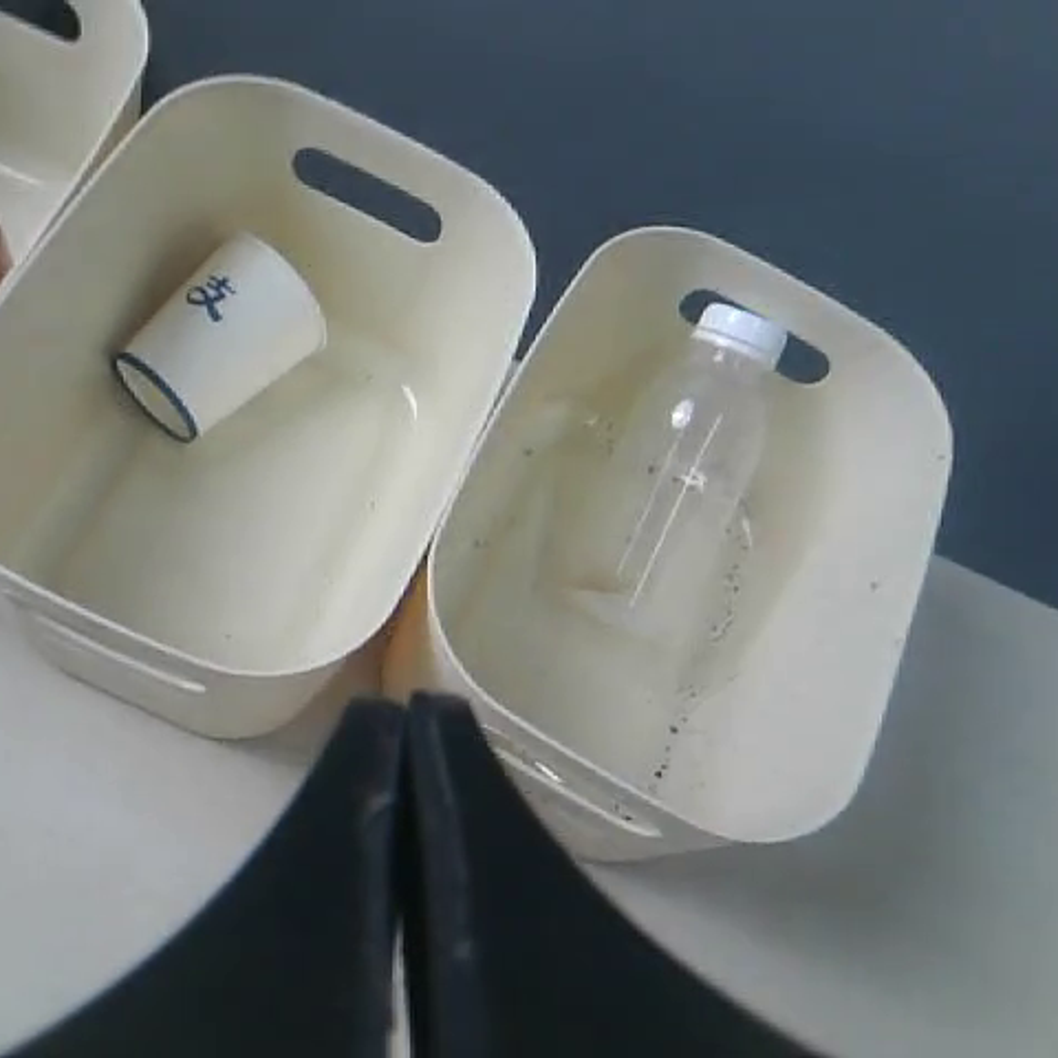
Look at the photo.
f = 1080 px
Taking min over x of the image's centre point and the white cap at (752,336), which would be picked, the object or the centre? Format: JSON Answer: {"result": "the centre"}
If a robot correctly reported which side of the white cap at (752,336) the paper cup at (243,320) is on, what did it report, right or left? Format: JSON Answer: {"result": "left"}
If you faced the camera, which of your ears, left or right, would be nearer to the paper cup? Format: JSON Answer: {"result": "right"}
